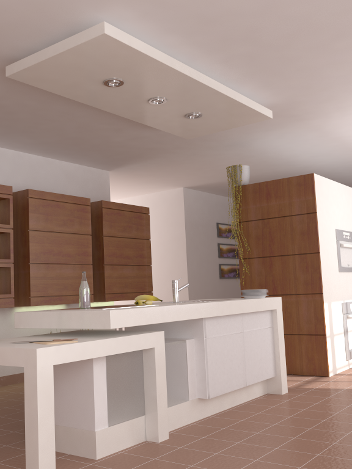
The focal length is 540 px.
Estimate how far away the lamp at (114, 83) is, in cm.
379.6
